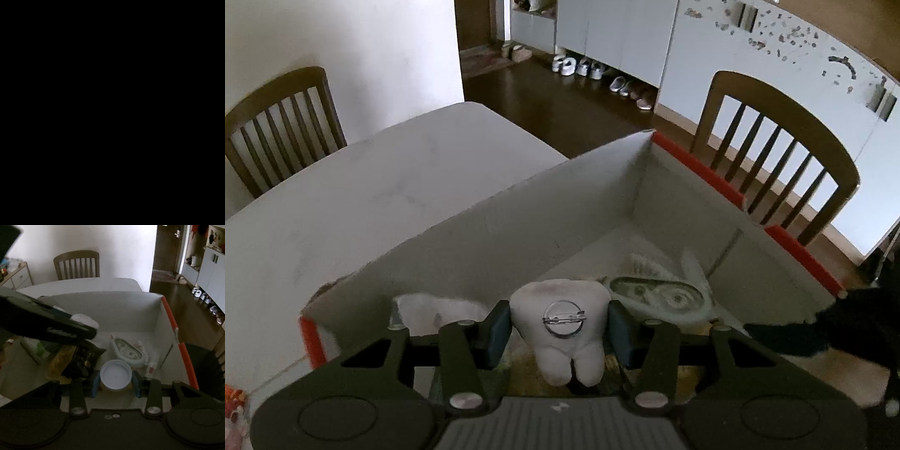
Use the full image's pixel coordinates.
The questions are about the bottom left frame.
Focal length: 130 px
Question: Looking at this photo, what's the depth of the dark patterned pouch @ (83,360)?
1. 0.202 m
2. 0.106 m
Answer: 1

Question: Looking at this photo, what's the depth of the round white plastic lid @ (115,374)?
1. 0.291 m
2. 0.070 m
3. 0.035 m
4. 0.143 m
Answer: 4

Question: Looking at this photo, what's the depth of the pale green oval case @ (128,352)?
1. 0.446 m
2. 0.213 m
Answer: 2

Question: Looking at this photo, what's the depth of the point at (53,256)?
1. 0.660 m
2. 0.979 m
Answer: 2

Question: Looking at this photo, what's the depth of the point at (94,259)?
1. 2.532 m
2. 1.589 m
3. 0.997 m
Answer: 3

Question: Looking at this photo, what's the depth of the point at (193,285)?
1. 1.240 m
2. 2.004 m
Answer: 2

